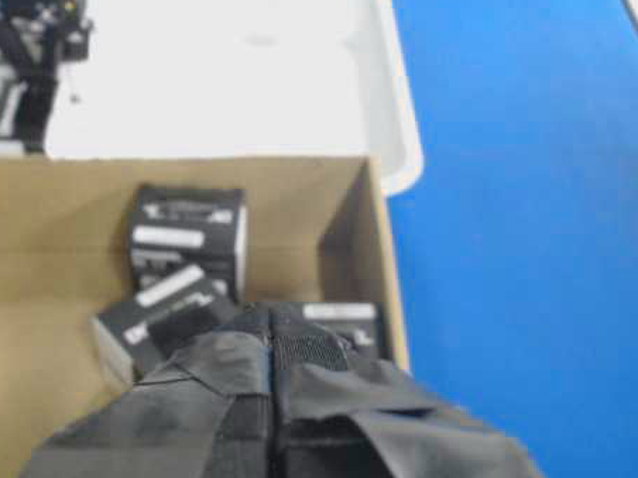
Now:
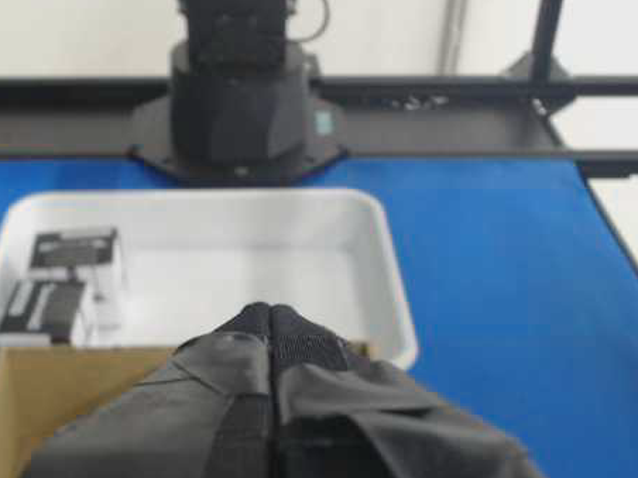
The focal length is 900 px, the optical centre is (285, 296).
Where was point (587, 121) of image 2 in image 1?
out of view
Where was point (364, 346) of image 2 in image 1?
[366, 161]
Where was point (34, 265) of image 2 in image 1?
[3, 61]
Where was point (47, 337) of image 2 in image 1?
[19, 145]
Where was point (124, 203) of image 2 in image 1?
out of view
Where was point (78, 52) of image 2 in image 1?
out of view
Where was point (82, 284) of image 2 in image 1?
[56, 82]
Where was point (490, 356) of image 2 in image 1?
[499, 167]
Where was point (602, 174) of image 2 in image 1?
out of view
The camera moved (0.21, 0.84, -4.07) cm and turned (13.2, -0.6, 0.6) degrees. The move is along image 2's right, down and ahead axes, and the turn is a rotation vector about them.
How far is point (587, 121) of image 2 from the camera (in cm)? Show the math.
Match in image 1: out of view, so can't triangulate
Depth by eye ≈ 183.0 cm
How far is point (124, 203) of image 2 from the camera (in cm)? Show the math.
Match in image 1: out of view, so can't triangulate
Depth by eye ≈ 72.3 cm
